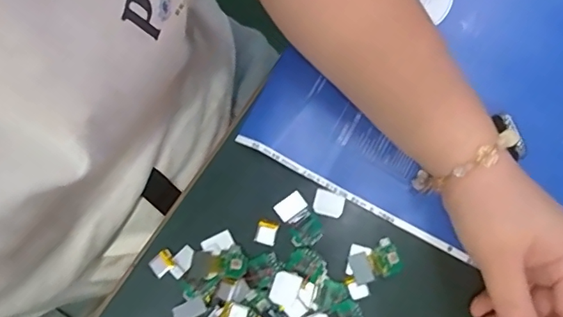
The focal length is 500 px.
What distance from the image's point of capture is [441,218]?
36.6 centimetres

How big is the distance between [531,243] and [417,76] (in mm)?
122

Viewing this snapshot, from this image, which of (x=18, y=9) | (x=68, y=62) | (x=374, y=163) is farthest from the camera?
(x=374, y=163)

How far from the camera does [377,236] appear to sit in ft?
1.19

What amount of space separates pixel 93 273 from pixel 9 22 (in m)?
0.25

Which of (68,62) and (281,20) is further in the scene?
(281,20)

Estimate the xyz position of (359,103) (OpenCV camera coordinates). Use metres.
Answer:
(0.056, -0.039, 0.358)

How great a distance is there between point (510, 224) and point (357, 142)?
0.414 feet

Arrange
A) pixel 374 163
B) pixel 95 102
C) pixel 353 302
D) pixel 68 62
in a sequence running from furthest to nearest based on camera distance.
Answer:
pixel 374 163 → pixel 353 302 → pixel 95 102 → pixel 68 62

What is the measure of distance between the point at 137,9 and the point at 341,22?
0.14 meters

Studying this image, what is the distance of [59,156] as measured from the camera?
0.25 meters

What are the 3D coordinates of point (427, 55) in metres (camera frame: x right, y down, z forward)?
(0.093, -0.066, 0.321)

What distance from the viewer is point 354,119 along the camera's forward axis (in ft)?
1.25

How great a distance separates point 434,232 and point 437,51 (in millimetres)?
130

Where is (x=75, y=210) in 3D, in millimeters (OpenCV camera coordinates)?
(-127, 32, 309)

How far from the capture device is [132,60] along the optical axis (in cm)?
26.5

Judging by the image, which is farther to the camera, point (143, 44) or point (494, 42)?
point (494, 42)

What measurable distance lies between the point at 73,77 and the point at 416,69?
0.20 m

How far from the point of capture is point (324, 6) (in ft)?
1.07

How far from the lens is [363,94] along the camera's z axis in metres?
0.35

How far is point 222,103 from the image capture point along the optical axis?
0.46 m

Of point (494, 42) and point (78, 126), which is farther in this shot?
point (494, 42)

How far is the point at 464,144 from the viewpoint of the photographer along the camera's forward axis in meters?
0.32
